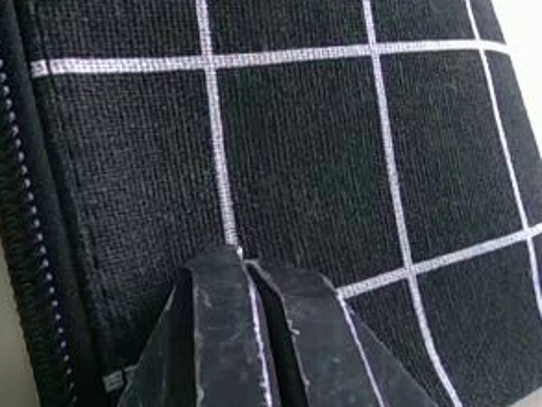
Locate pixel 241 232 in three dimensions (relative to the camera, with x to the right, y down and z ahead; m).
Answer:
(-0.004, 0.004, 0.105)

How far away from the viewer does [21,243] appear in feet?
0.273

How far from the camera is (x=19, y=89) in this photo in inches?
3.31

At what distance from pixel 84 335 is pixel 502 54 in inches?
4.53

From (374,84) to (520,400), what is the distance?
6.6cm

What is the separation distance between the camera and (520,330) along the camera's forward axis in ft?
0.481

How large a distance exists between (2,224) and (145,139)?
0.073 feet

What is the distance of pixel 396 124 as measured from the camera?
0.130m

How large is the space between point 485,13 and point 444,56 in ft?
0.073

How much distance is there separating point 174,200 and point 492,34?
0.093 m

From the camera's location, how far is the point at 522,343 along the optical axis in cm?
14.7

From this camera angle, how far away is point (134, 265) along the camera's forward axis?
9.0 cm

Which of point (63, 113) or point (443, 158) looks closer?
point (63, 113)

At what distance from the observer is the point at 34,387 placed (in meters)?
0.083

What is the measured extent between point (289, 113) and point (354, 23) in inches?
0.94

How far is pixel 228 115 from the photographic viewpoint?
10.7cm

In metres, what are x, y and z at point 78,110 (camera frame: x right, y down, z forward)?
(-0.024, -0.012, 0.088)

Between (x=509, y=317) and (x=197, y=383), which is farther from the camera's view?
(x=509, y=317)

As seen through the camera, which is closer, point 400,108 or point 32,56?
point 32,56

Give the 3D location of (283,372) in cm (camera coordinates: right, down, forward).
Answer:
(0.1, 1.7, 7.3)

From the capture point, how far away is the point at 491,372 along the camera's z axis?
136 millimetres
